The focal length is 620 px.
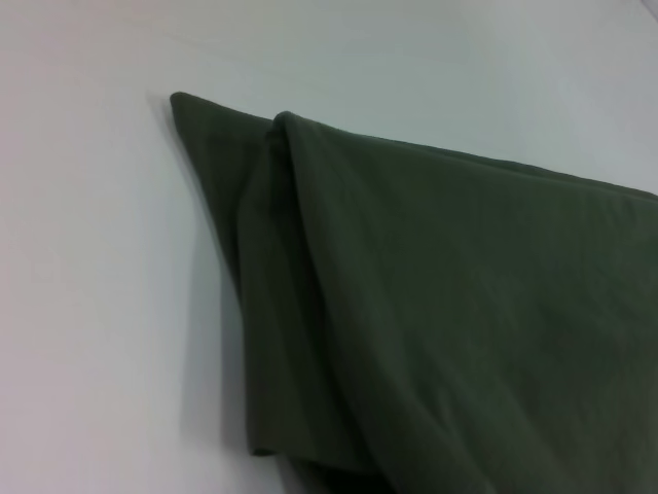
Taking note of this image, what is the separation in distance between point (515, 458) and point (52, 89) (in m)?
0.24

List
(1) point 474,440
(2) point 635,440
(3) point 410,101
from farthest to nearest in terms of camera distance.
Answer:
1. (3) point 410,101
2. (2) point 635,440
3. (1) point 474,440

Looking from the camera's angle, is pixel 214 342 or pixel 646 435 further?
pixel 646 435

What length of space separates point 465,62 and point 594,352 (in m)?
0.25

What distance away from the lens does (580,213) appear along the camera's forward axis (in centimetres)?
42.7

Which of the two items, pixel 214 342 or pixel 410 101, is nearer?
pixel 214 342

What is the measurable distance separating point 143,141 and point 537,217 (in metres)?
0.25

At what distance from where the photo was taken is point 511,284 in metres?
0.33

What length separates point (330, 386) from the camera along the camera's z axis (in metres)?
0.23

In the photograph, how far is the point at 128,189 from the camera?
240mm

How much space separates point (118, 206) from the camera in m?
0.23

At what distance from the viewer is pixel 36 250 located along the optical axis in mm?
205

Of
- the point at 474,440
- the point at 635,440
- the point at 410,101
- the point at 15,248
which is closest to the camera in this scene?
the point at 15,248

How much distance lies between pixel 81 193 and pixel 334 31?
23.3 cm

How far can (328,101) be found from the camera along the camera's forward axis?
13.80 inches

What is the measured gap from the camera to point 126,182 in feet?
0.79

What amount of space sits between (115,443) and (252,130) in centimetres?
16.0

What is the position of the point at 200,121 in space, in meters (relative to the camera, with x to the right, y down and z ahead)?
(-0.054, -0.057, 0.280)

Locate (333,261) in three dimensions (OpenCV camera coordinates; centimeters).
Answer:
(0.5, 0.5, 26.4)

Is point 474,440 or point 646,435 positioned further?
point 646,435

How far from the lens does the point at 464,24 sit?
0.53 m

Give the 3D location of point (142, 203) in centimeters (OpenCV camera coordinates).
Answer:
(-6.8, -1.8, 23.9)

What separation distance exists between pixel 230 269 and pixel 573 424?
0.17 meters
